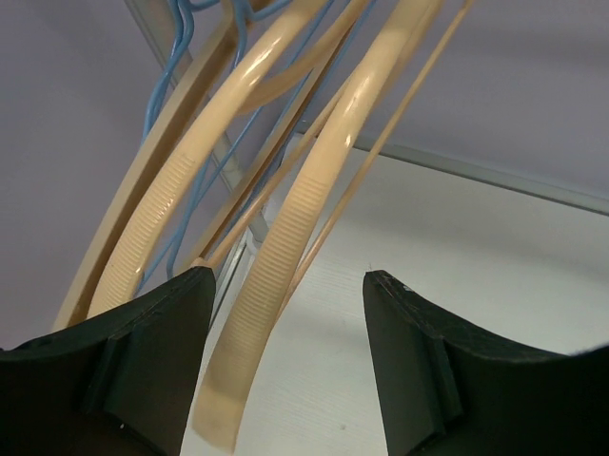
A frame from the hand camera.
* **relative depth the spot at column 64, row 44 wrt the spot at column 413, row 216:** -34 cm.
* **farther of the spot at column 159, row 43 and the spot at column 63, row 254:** The spot at column 63, row 254.
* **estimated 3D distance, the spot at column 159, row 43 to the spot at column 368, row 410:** 48 cm.
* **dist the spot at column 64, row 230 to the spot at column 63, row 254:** 2 cm.
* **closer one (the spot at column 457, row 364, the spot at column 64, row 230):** The spot at column 457, row 364.
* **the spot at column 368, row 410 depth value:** 49 cm.
